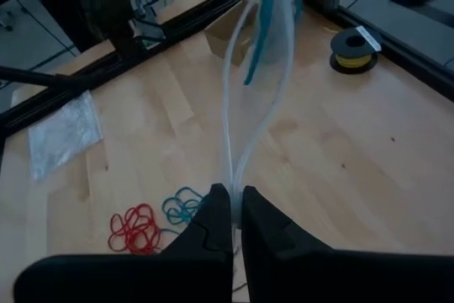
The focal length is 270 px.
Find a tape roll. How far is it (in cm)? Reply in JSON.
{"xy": [356, 43], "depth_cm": 41.0}
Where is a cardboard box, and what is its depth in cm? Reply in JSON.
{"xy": [219, 30], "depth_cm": 52.8}
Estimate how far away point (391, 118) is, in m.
0.36
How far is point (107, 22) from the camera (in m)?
0.52
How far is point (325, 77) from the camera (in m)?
0.43
